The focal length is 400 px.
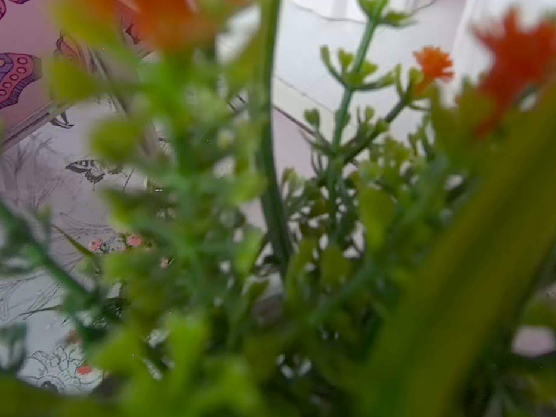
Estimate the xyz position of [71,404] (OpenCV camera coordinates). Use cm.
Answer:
(-2.2, 2.0, 4.8)

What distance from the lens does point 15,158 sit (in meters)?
0.623

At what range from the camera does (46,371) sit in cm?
45.8

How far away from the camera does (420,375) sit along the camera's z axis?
5.9cm

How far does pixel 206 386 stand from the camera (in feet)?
0.191

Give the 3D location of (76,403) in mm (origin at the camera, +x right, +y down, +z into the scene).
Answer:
(-22, 20, 49)

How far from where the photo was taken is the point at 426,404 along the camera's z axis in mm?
85

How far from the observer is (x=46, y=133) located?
25.59 inches

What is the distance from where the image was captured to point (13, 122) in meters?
0.710

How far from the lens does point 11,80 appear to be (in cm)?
67.4

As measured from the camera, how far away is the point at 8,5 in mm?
615

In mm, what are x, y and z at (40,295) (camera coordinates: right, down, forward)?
(-274, 91, 505)
